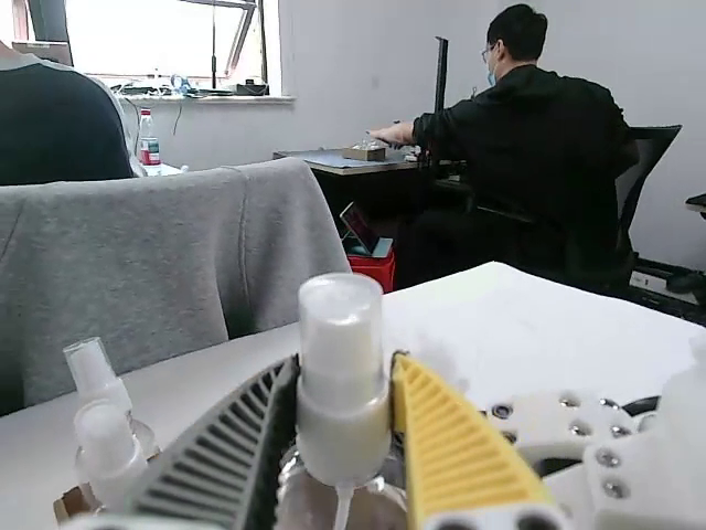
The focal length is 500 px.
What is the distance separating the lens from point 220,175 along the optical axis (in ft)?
1.715

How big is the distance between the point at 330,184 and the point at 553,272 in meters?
1.079

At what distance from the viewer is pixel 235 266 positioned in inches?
22.27

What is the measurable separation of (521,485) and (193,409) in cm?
42.3

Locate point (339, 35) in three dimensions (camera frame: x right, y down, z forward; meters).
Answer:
(-0.093, -1.337, 2.898)

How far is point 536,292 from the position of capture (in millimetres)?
673

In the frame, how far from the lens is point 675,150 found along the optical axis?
2133mm

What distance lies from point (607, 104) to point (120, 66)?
2225 mm

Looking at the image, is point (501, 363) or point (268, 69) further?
point (268, 69)

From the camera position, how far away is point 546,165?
141.6cm

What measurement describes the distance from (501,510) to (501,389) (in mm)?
414

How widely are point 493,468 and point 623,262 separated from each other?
1.574m

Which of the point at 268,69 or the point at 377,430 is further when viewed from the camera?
the point at 268,69

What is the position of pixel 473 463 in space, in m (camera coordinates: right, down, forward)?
(0.022, 0.036, 0.091)

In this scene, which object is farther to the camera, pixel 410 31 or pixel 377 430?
pixel 410 31

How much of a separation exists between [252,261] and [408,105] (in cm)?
282.9

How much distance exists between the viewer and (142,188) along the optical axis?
475 mm

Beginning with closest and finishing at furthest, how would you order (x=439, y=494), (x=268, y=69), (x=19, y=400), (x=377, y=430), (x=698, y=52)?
(x=439, y=494) → (x=377, y=430) → (x=19, y=400) → (x=698, y=52) → (x=268, y=69)

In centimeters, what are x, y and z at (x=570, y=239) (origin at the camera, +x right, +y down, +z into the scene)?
(62.9, -8.1, 145.9)

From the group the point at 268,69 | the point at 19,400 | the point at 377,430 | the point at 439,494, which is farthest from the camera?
the point at 268,69

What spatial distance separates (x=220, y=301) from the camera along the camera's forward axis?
1.836 feet

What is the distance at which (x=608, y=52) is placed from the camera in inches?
92.22

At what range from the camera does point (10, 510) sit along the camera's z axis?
0.359m
